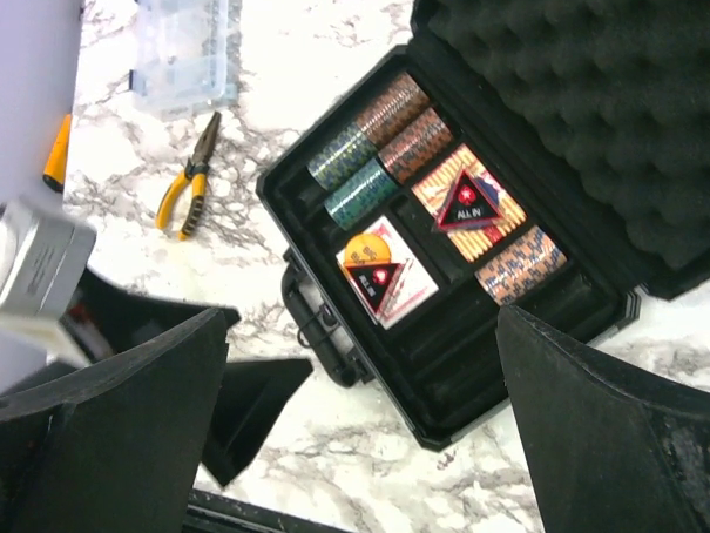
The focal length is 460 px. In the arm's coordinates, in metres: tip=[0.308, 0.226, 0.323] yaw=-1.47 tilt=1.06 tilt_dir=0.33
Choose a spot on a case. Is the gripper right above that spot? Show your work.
Case: at (437, 363)
Going straight down, the gripper lands at: (496, 321)
Error right in the picture ~ -0.051 m
Error up in the picture ~ -0.036 m
Picture right, in the arm's axes = (cos(yaw), sin(yaw)) = (cos(-1.47), sin(-1.47)) = (0.101, -0.995)
Picture up, in the arm's axes = (-sin(yaw), cos(yaw)) = (0.995, 0.101)
Move = error right * picture right + error up * picture up = -0.051 * (0.101, -0.995) + (-0.036) * (0.995, 0.101) = (-0.041, 0.047) m
Target = tip + move = (0.308, 0.226) + (-0.041, 0.047) = (0.267, 0.273) m
Length of the move = sqrt((-0.041)**2 + 0.047**2) = 0.062 m
Lined up (within 0.02 m)? 0.062 >= 0.02, so no
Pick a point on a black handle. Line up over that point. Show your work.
Black handle: at (343, 371)
Going straight down, the gripper lands at: (496, 321)
Error right in the picture ~ -0.147 m
Error up in the picture ~ -0.046 m
Picture right, in the arm's axes = (cos(yaw), sin(yaw)) = (cos(-1.47), sin(-1.47)) = (0.101, -0.995)
Picture up, in the arm's axes = (-sin(yaw), cos(yaw)) = (0.995, 0.101)
Move = error right * picture right + error up * picture up = -0.147 * (0.101, -0.995) + (-0.046) * (0.995, 0.101) = (-0.061, 0.142) m
Target = tip + move = (0.308, 0.226) + (-0.061, 0.142) = (0.247, 0.368) m
Length of the move = sqrt((-0.061)**2 + 0.142**2) = 0.155 m
Lined up to begin with (within 0.02 m)? 0.155 >= 0.02, so no
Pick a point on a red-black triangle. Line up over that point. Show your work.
Red-black triangle: at (467, 208)
Going straight down, the gripper lands at: (496, 321)
Error right in the picture ~ -0.014 m
Error up in the picture ~ 0.100 m
Picture right, in the arm's axes = (cos(yaw), sin(yaw)) = (cos(-1.47), sin(-1.47)) = (0.101, -0.995)
Picture up, in the arm's axes = (-sin(yaw), cos(yaw)) = (0.995, 0.101)
Move = error right * picture right + error up * picture up = -0.014 * (0.101, -0.995) + 0.100 * (0.995, 0.101) = (0.098, 0.024) m
Target = tip + move = (0.308, 0.226) + (0.098, 0.024) = (0.406, 0.250) m
Length of the move = sqrt(0.098**2 + 0.024**2) = 0.101 m
Lined up to begin with (within 0.02 m)? 0.101 >= 0.02, so no
